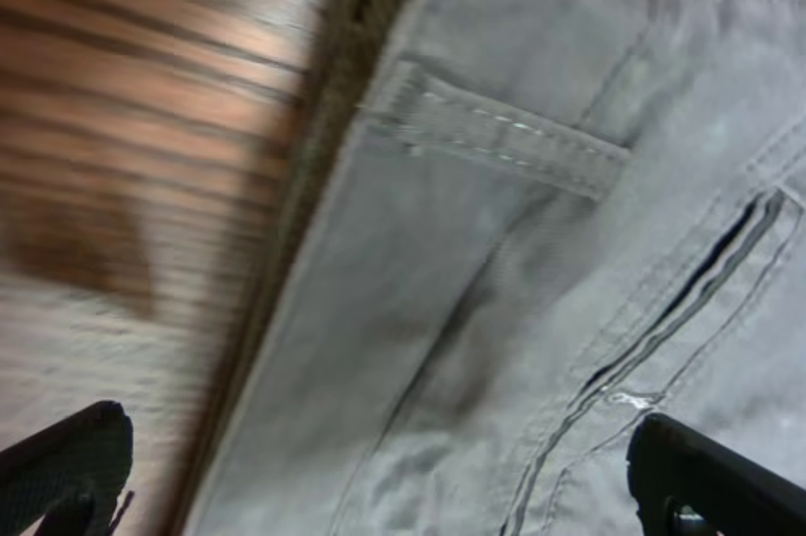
Centering the tool tip on the pale grey garment at (680, 314) calls for a sideways translation of 8 cm right.
For the fingertips to be even with the pale grey garment at (680, 314), the arm must advance 4 cm.
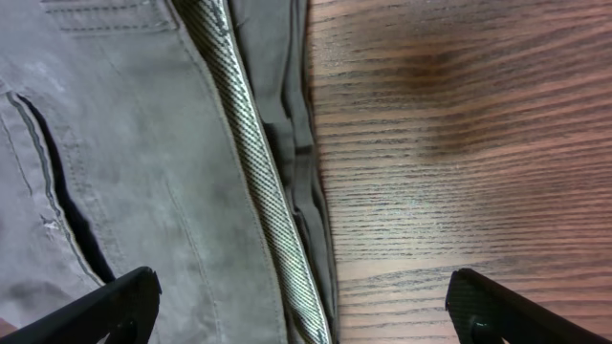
For the fingertips to be even with the pale grey garment at (269, 19), the arm must advance 6 cm.
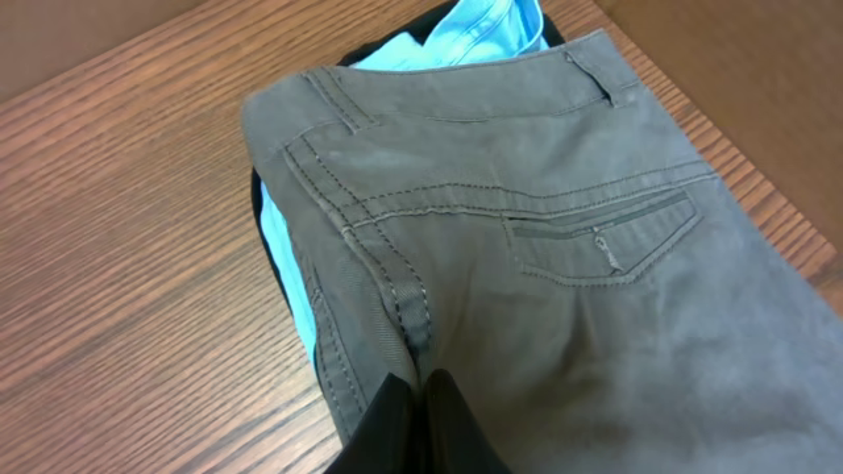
For the fingertips to be even with the grey garment at (534, 252), the arm must advance 12 cm.
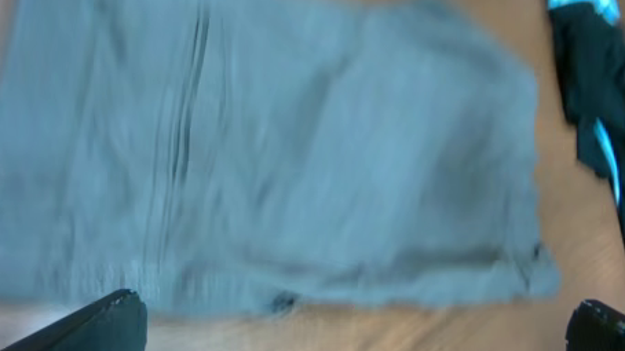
For the fingertips to be even with the grey garment at (258, 153), the arm must advance 23 cm.
